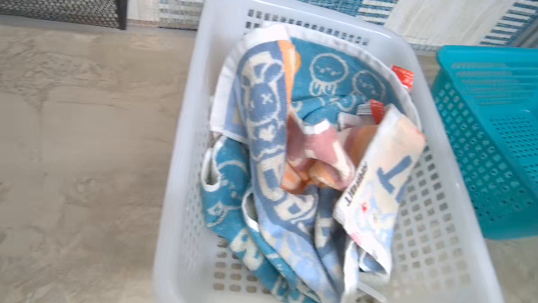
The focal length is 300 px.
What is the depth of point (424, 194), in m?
0.31
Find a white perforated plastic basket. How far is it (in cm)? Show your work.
Position in the image: (443, 291)
Endpoints: (171, 157), (473, 212)
Size in pixels = √((473 − 171)² + (212 − 157)²) = 307 px
Actual size ≈ 26.8 cm
Depth = focal length × actual size / size in pixels = 300 × 26.8 / 307 = 26.2 cm
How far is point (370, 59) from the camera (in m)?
0.36
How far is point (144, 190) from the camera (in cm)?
32.2
